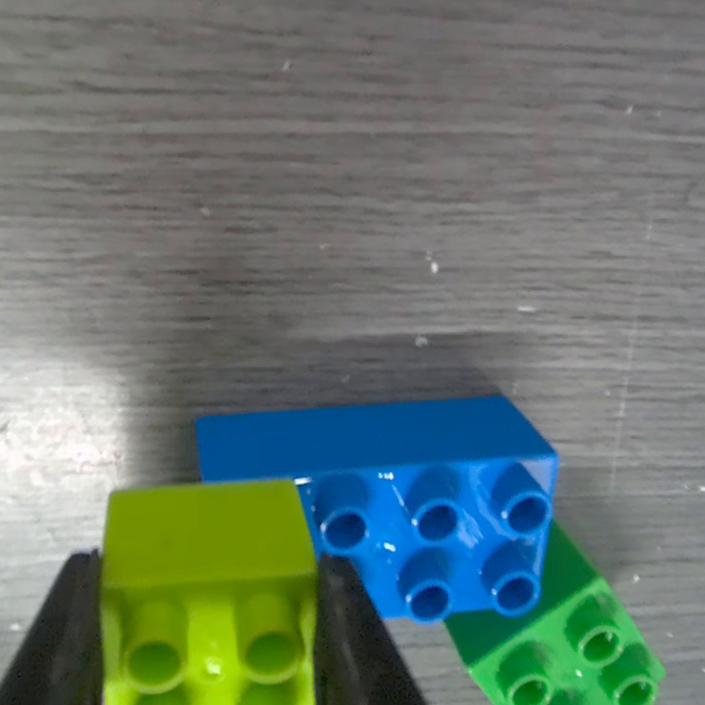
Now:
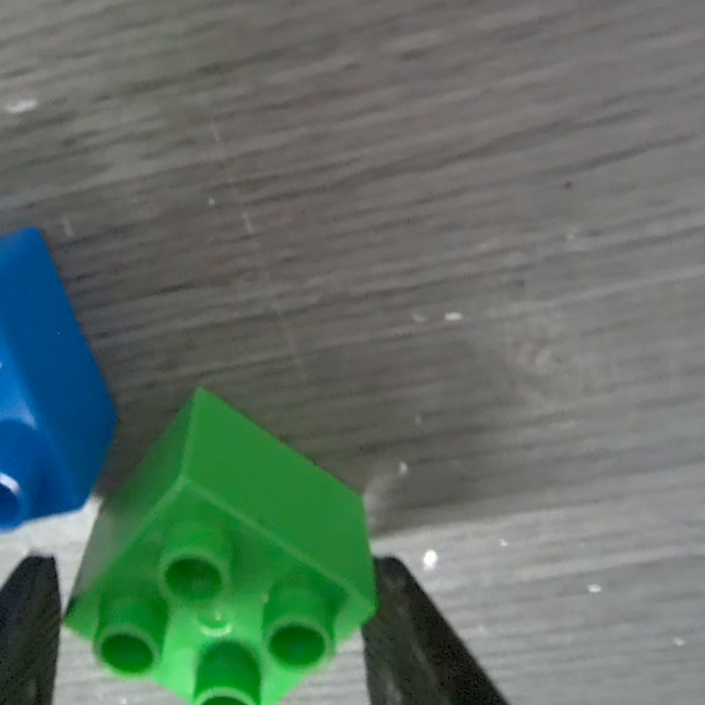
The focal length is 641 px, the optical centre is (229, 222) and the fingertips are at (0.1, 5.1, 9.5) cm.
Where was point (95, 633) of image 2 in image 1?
[513, 679]
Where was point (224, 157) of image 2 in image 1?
[627, 369]
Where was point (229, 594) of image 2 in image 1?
[611, 658]
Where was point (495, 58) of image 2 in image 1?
out of view
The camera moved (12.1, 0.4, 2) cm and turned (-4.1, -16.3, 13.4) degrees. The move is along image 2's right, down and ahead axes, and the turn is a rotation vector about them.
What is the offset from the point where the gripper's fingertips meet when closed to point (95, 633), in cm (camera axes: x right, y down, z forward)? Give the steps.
Same point in image 1: (513, 679)
Lens distortion: small
Corrected for the turn = (513, 679) rotated by (4.1, 16.3, -13.4) degrees = (867, 590)
Shift in x = 867 − 95 = 772 px
Pixels from centre = 867 − 229 = 638 px
Depth = (focal length × move right − pixels from centre × move ahead) / shift = (641 × 12.1 − 638 × 2) / 772 = (7756.1 − 1276) / 772 = 6480.1 / 772 = 8.4 cm
Right of the camera ≈ -1.7 cm
Down from the camera ≈ 5.0 cm
Offset = (right, down, depth) − fingertips = (-1.7, 5.0, 8.4) − (0.1, 5.1, 9.5) = (-1.8, -0.1, -1.1) cm
Between the fingers? yes
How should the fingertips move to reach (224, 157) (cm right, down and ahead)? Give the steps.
Same point in image 1: (627, 369)
Lens distortion: small
Corrected for the turn = (627, 369) rotated by (4.1, 16.3, -13.4) degrees = (964, 209)
Shift in x = 964 − 224 = 740 px
Pixels from centre = 964 − 229 = 735 px
Depth = (focal length × move right − pixels from centre × move ahead) / shift = (641 × 12.1 − 735 × 2) / 740 = (7756.1 − 1470) / 740 = 6286.1 / 740 = 8.5 cm
Right of the camera = (x − centre x) × depth / focal length = (224 − 229) × 8.5 / 641 = -0.1 cm
Down from the camera = (y − centre y) × depth / focal length = (157 − 222) × 8.5 / 641 = -0.9 cm
Offset = (right, down, depth) − fingertips = (-0.1, -0.9, 8.5) − (0.1, 5.1, 9.5) = (-0.2, -6.0, -1.0) cm
Between the fingers? no
